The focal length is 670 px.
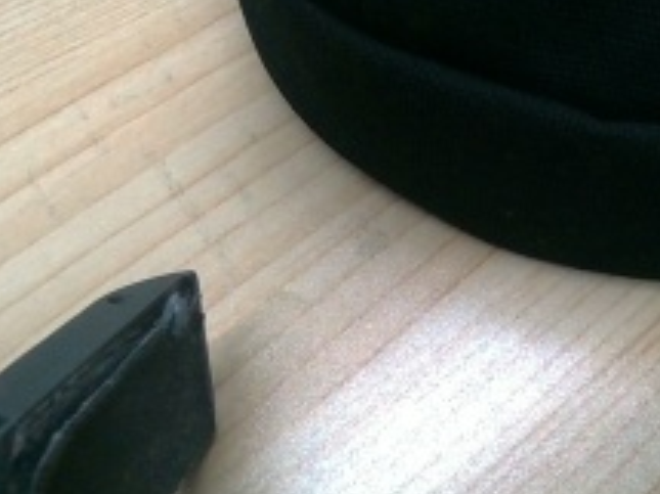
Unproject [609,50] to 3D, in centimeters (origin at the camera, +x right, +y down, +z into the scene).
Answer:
(3.3, -2.4, 7.5)

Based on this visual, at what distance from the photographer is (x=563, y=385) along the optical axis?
0.096 m

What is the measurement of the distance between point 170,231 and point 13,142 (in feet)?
0.126

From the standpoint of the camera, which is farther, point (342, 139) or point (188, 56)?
point (188, 56)

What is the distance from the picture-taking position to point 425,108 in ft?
0.306

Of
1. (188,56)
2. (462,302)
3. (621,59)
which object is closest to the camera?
(621,59)

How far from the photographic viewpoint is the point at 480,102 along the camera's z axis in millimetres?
87

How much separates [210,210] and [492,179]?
0.168ft

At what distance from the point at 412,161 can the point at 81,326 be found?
0.174 feet

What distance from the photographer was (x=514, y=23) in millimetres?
79

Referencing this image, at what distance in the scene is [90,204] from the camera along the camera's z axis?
127 mm

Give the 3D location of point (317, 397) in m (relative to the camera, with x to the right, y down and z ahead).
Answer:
(-0.001, 0.023, 0.103)

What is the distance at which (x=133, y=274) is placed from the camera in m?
0.119

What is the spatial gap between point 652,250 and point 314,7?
61 mm

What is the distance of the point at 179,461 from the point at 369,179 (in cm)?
5.8

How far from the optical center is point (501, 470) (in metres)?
0.093

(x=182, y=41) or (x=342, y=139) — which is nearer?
(x=342, y=139)

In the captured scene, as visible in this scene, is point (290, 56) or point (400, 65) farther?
point (290, 56)

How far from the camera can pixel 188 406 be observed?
8.6 cm

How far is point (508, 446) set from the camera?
94mm

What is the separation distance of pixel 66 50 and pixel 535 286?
10.5cm

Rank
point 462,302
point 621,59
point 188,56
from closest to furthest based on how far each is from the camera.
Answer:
point 621,59
point 462,302
point 188,56

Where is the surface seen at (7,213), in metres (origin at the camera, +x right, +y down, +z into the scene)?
(-0.055, -0.006, 0.129)
